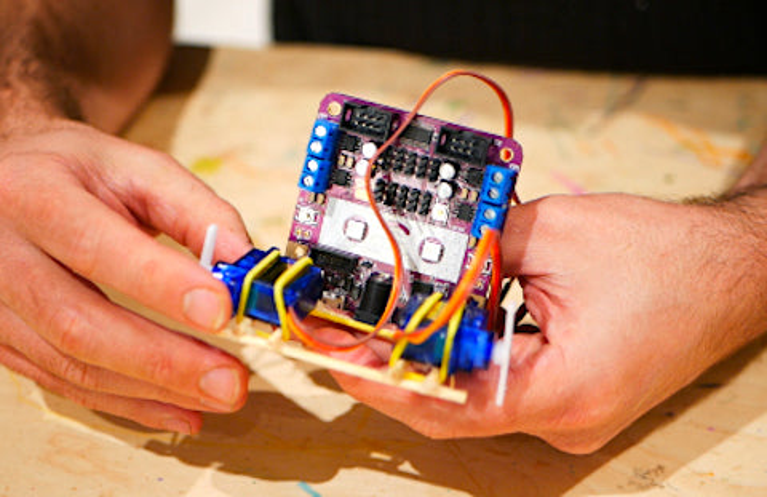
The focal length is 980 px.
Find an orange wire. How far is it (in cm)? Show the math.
Position in the image: (387, 229)
Edge pixels: (352, 347), (473, 72)
Size in the image = sqrt((473 - 352)^2 + (347 - 72)^2) = 300 px
Actual size: about 8.5 cm
Distance from the camera = focal length * actual size / size in the image = 980 * 8.5 / 300 = 27.8 cm
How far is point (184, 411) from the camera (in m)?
0.291
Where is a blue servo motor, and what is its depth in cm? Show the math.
Position in the image: (266, 286)
Edge pixels: (213, 275), (320, 296)
Size in the image = sqrt((320 - 213)^2 + (296 - 275)^2) = 109 px
Actual size: about 2.9 cm
Distance from the camera = focal length * actual size / size in the image = 980 * 2.9 / 109 = 26.1 cm
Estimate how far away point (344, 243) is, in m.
0.287
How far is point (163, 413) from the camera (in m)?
0.289
